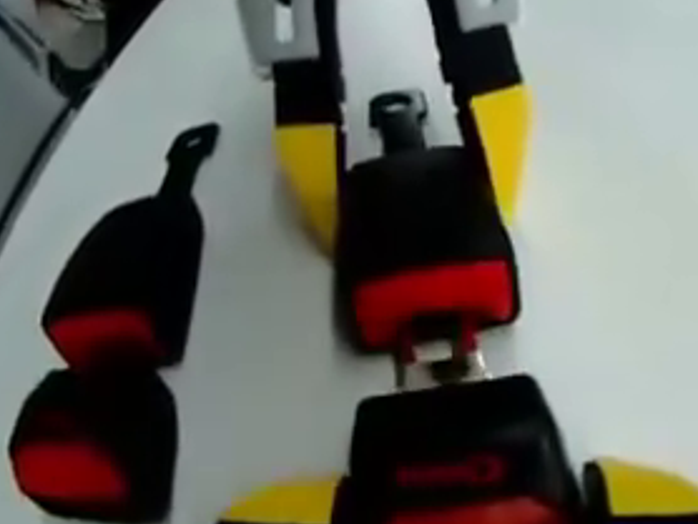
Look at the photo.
the point at (279, 23) distance to camera: 0.162 meters.
closer to camera (the point at (387, 53) vs the point at (626, 510)): The point at (626, 510).
range the point at (684, 379) to the point at (387, 53): 0.258 meters.
